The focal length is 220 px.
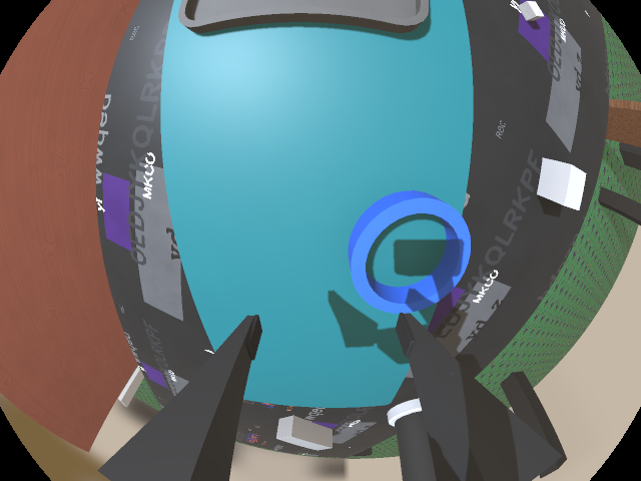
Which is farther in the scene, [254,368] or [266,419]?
[266,419]

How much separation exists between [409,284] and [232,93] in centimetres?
21.3

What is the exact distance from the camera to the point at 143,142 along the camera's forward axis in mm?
143

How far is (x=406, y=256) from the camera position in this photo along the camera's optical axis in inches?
7.00

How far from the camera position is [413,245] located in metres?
0.174

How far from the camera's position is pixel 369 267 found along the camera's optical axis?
18.3 cm

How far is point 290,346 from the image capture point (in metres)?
0.227

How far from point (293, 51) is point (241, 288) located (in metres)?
0.200

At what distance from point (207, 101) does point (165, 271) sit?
0.170 meters

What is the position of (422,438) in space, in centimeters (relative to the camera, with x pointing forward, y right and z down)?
(22.5, 15.7, 30.5)

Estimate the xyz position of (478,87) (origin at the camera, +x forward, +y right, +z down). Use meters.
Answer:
(0.118, 0.126, -0.122)

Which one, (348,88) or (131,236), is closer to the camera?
(348,88)

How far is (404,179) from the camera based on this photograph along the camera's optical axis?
0.153 metres

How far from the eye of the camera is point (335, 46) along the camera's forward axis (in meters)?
0.115

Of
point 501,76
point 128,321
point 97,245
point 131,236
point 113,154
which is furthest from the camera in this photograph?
point 97,245

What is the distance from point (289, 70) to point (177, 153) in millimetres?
108

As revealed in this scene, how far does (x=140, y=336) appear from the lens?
0.253m
